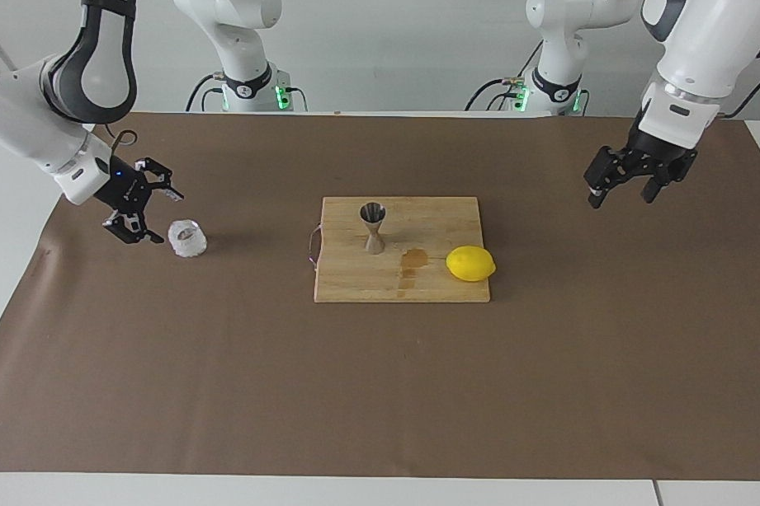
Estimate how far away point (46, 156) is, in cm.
73.5
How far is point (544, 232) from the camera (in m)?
1.05
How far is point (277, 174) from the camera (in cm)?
114.0
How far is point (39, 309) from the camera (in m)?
0.94
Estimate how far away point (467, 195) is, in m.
1.11
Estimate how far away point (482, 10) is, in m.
1.71
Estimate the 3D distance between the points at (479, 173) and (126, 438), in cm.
83.8
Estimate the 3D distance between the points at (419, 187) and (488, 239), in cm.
19.5
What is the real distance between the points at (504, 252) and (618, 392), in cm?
31.9
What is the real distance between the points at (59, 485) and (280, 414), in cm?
34.1
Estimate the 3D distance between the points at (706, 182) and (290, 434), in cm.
102.4
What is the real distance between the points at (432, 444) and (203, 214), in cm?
64.5
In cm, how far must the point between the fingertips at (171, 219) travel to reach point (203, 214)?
13.2
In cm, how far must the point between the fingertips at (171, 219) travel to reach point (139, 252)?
14.0
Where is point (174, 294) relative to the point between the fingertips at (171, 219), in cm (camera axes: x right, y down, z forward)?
-0.4, 14.3, 2.3
